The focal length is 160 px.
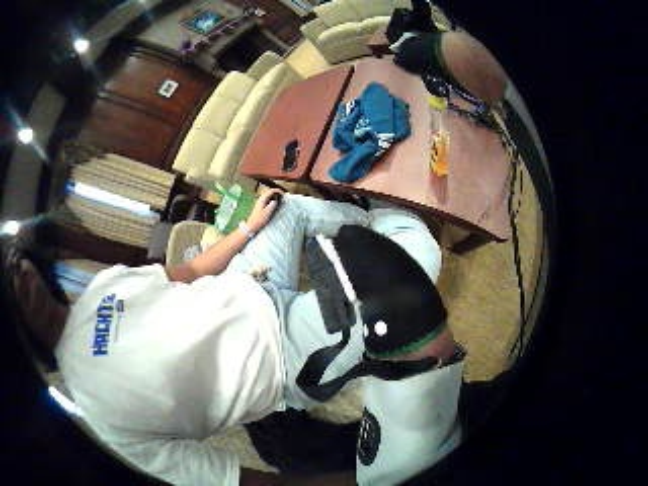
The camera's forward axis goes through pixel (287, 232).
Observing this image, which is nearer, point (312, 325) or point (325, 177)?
point (312, 325)

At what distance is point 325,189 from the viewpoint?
2.176ft

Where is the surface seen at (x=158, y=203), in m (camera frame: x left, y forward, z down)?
(2.573, 2.560, -0.583)

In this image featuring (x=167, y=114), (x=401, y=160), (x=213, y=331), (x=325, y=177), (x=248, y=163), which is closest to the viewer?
(x=213, y=331)

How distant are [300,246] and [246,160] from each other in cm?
73.0

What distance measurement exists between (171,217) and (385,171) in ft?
7.327

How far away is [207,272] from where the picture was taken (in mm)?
480

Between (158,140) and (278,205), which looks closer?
(278,205)

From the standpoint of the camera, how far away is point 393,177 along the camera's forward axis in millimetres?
338

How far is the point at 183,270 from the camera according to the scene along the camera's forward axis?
1.427 ft

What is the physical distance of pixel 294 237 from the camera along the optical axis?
21.49 inches

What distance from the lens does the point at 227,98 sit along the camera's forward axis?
144.9 centimetres

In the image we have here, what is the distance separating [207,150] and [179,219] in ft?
3.053

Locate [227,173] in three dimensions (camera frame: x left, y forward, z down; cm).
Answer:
(53.1, 130.5, -53.4)

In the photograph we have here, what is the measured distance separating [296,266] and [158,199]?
11.084 ft

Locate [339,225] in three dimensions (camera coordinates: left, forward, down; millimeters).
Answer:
(-198, 579, -25)

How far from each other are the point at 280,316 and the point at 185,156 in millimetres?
1885

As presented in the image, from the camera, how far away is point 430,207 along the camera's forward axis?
26.9 centimetres

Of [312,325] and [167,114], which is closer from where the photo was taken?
[312,325]

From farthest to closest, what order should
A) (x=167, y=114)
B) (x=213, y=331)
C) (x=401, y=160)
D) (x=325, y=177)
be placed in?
1. (x=167, y=114)
2. (x=325, y=177)
3. (x=401, y=160)
4. (x=213, y=331)

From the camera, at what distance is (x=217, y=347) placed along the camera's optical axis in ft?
0.730

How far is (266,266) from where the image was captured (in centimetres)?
48.3

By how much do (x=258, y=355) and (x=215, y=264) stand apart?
340 millimetres
